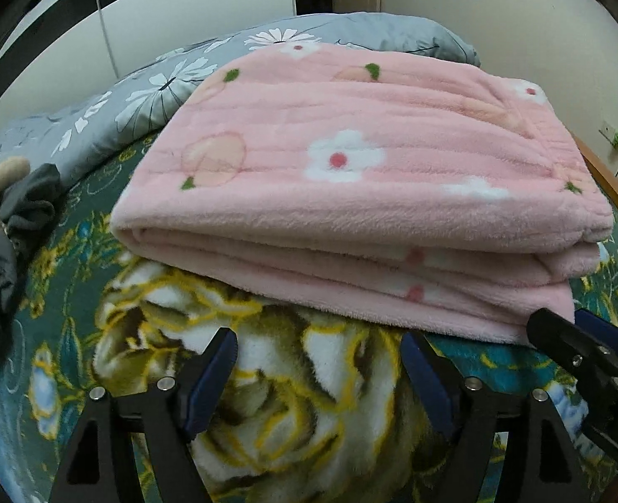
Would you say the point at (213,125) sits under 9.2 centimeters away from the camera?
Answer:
nope
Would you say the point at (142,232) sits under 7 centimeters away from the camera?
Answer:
nope
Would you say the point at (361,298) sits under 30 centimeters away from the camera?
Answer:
yep
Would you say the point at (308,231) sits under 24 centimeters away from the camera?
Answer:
yep
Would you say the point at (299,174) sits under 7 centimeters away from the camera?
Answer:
nope
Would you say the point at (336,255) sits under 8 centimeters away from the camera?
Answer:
nope
